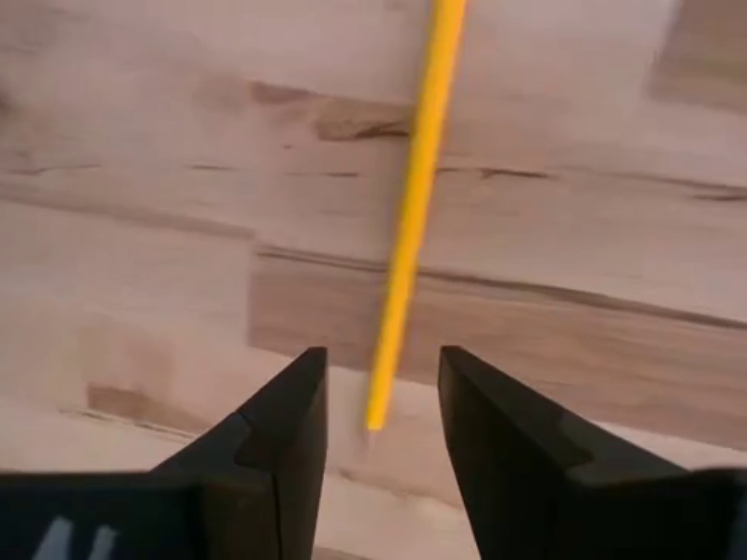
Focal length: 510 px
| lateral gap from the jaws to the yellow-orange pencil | right: 0.3 in |
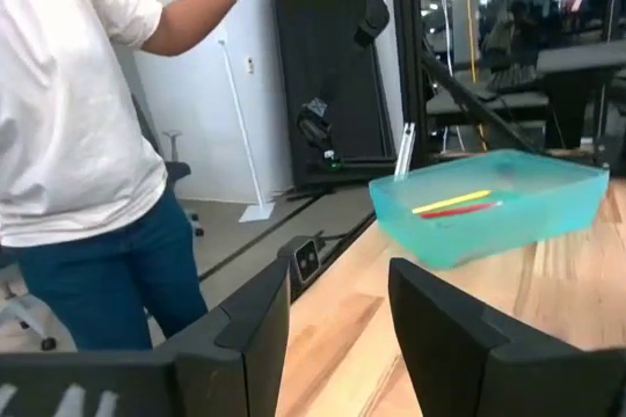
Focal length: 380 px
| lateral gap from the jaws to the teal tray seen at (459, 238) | right: 6.3 in |
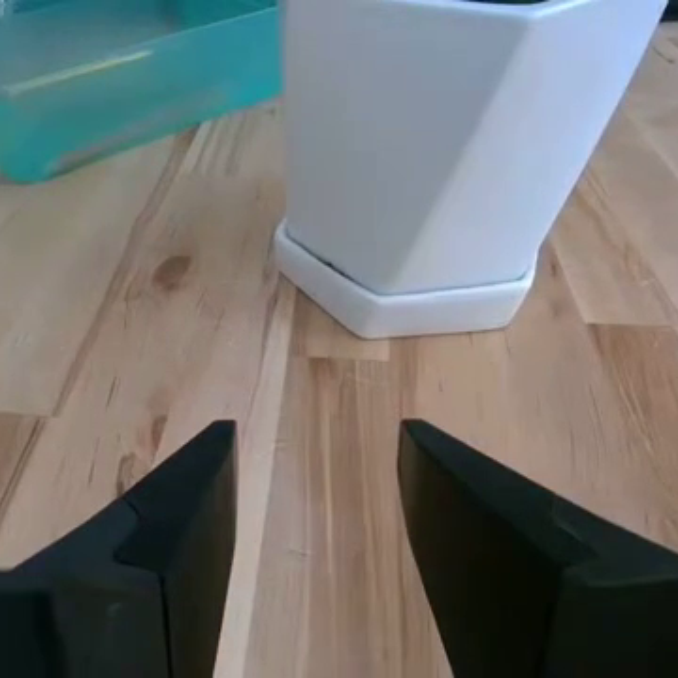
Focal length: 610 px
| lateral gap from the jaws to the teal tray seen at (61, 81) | left: 5.4 in |
